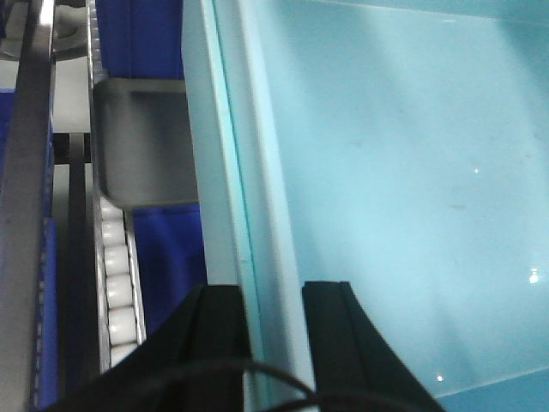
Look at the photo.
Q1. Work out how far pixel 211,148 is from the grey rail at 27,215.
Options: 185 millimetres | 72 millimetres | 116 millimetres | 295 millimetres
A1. 295 millimetres

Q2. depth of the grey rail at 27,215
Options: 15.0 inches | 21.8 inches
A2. 15.0 inches

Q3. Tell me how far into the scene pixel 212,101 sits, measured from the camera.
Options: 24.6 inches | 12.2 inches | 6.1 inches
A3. 6.1 inches

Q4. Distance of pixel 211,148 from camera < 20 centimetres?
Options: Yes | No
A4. Yes

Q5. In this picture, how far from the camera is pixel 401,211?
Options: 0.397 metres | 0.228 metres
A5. 0.228 metres

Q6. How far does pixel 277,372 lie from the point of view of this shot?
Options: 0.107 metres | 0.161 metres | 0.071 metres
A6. 0.107 metres

